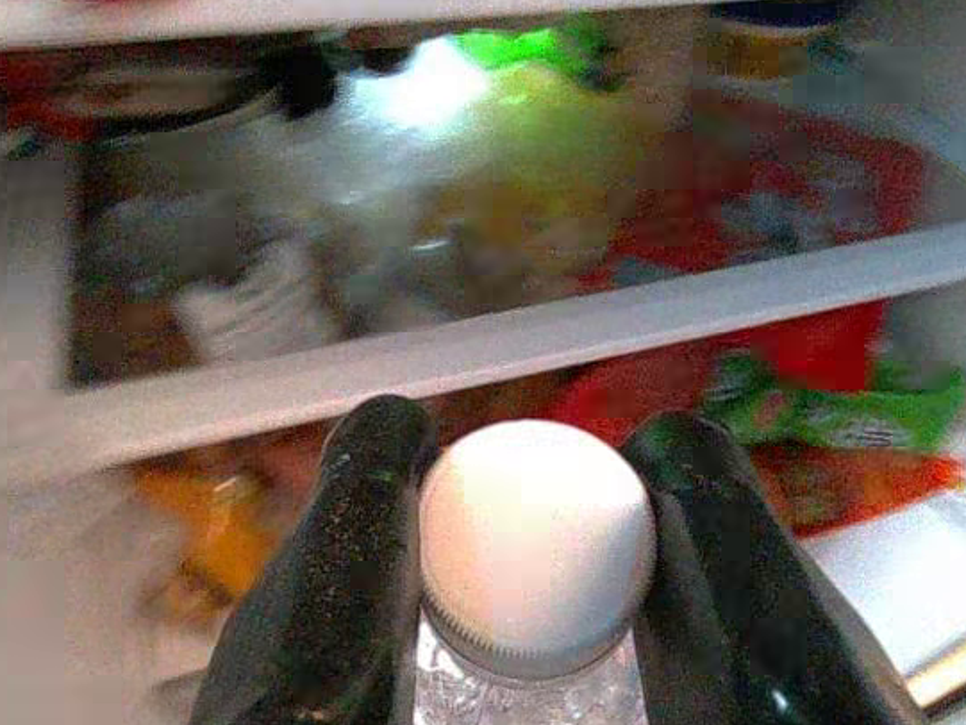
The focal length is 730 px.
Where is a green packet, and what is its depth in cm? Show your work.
Location: (906, 416)
Opposite edges: (704, 396), (958, 408)
Size in pixels = sqrt((958 - 704)**2 + (408 - 396)**2) = 254 px
Real size ~ 15.1 cm
Distance from the camera = focal length * real size / size in pixels = 730 * 15.1 / 254 = 43.4 cm
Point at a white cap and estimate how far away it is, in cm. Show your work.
Location: (538, 524)
Opposite edges: (537, 420), (537, 677)
Size in pixels = 677 - 420 = 257 px
Real size ~ 2.9 cm
Distance from the camera = focal length * real size / size in pixels = 730 * 2.9 / 257 = 8.2 cm
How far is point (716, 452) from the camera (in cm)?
8.6
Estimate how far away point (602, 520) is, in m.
0.081
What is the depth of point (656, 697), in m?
0.082
